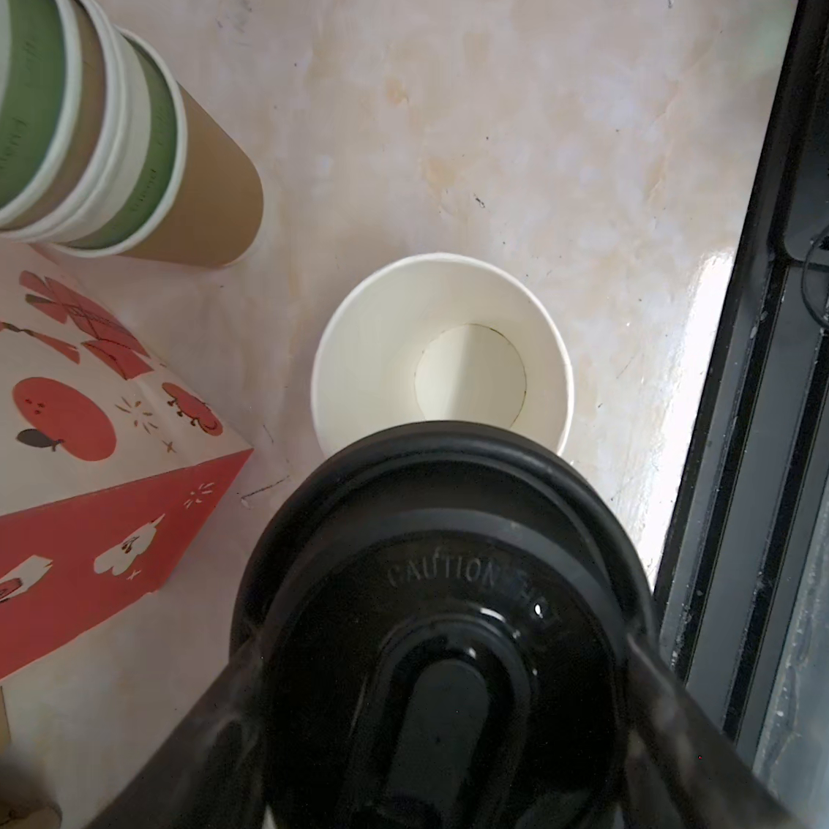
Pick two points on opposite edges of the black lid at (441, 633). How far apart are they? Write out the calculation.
Real span ~ 8.4 cm
Edge pixels: (233, 636), (656, 630)
Apparent span = sqrt((656 - 233)**2 + (636 - 630)**2) = 423 px
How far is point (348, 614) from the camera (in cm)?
8.4
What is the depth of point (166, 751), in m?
0.065
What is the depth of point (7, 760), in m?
0.332
